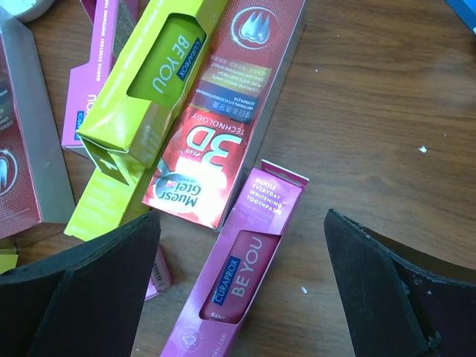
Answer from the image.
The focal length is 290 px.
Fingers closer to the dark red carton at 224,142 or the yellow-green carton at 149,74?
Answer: The dark red carton
